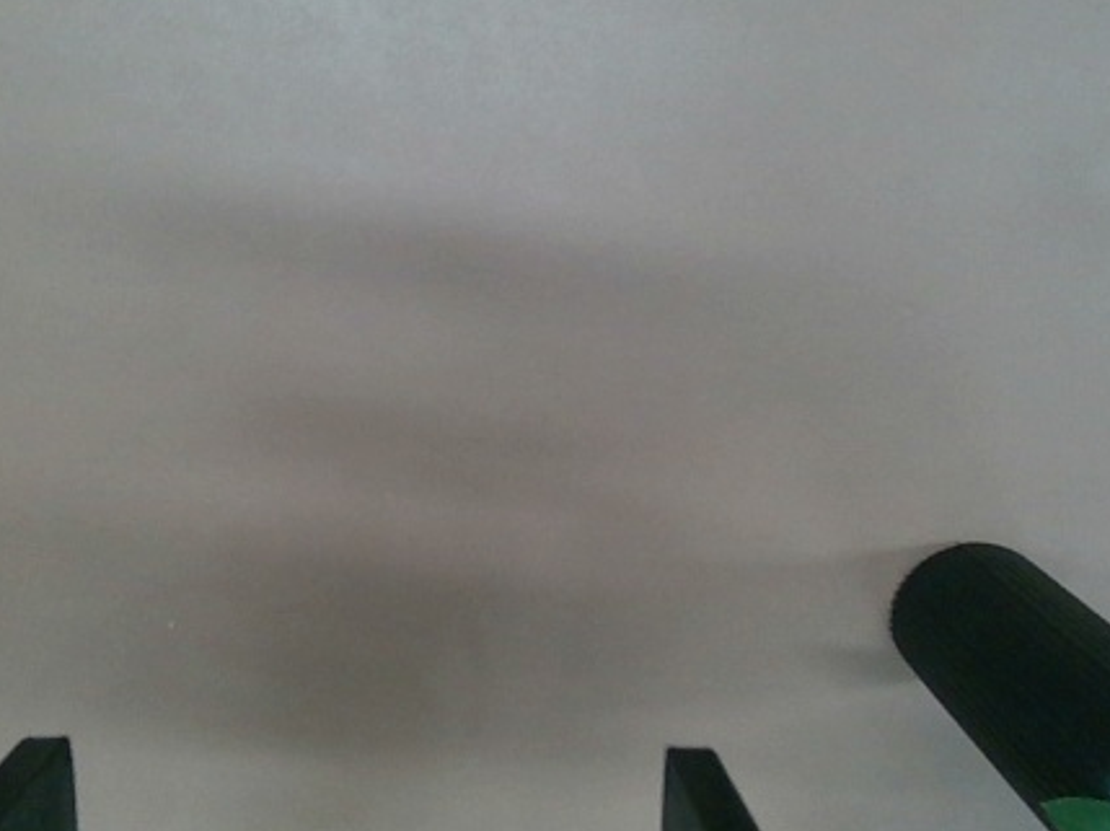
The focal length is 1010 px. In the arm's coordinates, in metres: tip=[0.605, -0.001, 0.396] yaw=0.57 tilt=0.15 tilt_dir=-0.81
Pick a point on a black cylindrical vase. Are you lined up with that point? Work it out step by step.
Black cylindrical vase: pixel (1062, 700)
Going straight down, the gripper lands at: (395, 320)
Offset right in the picture ≈ 0.310 m
Offset up in the picture ≈ -0.159 m
Picture right, in the arm's axes = (cos(yaw), sin(yaw)) = (cos(0.57), sin(0.57)) = (0.842, 0.540)
Picture up, in the arm's axes = (-sin(yaw), cos(yaw)) = (-0.540, 0.842)
Move = offset right × picture right + offset up × picture up = 0.310 × (0.842, 0.540) + (-0.159) × (-0.540, 0.842) = (0.347, 0.034) m
Target = tip + move = (0.605, -0.001) + (0.347, 0.034) = (0.952, 0.033) m
Distance to move = √(0.347² + 0.034²) = 0.349 m
Lined up (within 0.02 m)? 0.349 ≥ 0.02, so no
